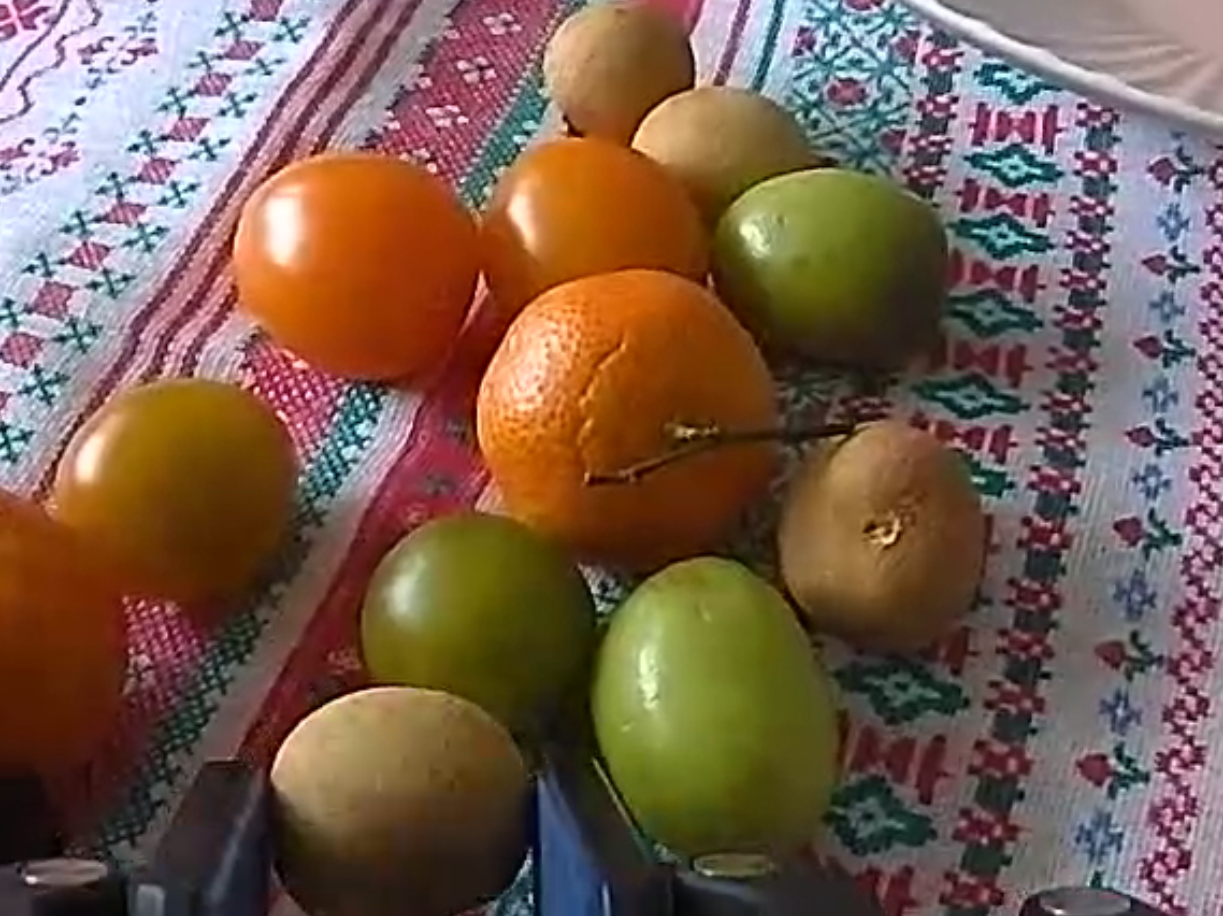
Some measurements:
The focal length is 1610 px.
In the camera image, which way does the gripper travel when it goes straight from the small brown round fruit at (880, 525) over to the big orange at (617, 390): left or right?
Left.
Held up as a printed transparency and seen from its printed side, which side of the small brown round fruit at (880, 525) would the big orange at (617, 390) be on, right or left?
Left.
